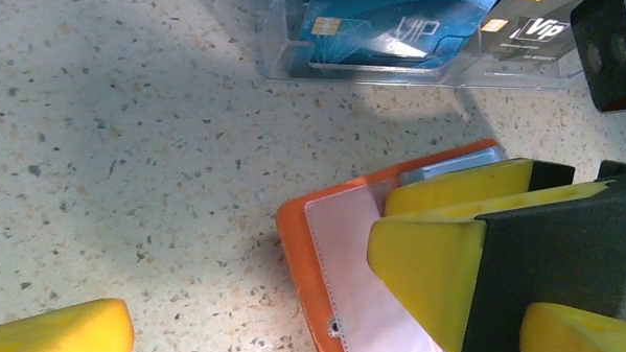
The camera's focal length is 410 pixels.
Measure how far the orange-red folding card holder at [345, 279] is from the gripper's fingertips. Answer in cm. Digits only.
7
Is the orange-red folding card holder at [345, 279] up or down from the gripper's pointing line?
down
